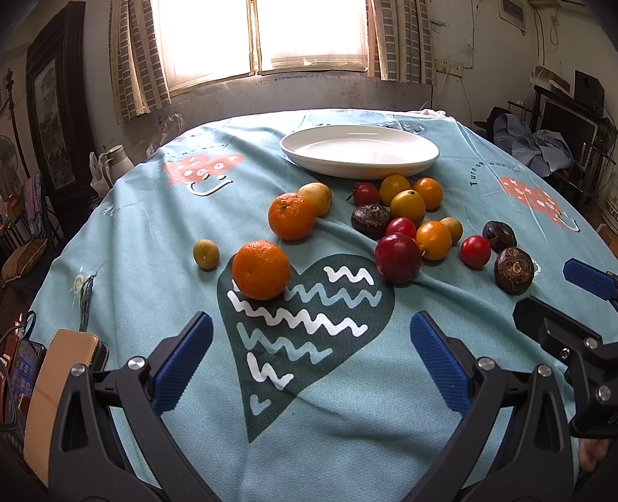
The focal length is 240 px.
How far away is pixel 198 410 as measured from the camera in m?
0.119

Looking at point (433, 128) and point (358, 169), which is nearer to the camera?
point (358, 169)

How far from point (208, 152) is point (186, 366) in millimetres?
446

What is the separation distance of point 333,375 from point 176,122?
1.297m

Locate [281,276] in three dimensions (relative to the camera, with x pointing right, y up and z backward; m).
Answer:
(-0.021, -0.019, -0.177)

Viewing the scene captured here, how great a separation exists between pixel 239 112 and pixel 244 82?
0.538ft

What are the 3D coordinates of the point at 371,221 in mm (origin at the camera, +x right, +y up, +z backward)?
(61, 29, -228)

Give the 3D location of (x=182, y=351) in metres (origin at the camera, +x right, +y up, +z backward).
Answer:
(-0.049, -0.039, -0.080)

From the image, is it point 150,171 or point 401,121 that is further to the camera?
point 401,121

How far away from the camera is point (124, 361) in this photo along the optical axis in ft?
0.431

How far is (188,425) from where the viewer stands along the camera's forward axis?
10.9 centimetres

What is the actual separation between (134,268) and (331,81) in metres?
1.191

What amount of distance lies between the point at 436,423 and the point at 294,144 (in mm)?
428

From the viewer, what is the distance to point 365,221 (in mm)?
229

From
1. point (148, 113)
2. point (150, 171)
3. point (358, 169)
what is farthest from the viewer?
point (148, 113)

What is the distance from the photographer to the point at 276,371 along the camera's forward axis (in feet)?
0.462

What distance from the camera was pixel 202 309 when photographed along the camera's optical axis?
0.590ft

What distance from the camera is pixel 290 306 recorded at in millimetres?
180

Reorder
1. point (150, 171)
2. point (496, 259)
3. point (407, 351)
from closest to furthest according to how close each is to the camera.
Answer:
1. point (407, 351)
2. point (496, 259)
3. point (150, 171)

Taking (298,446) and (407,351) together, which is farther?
(407,351)

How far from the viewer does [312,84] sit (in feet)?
3.250

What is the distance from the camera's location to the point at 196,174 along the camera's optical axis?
0.363 meters

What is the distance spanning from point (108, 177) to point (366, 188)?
106.3 centimetres
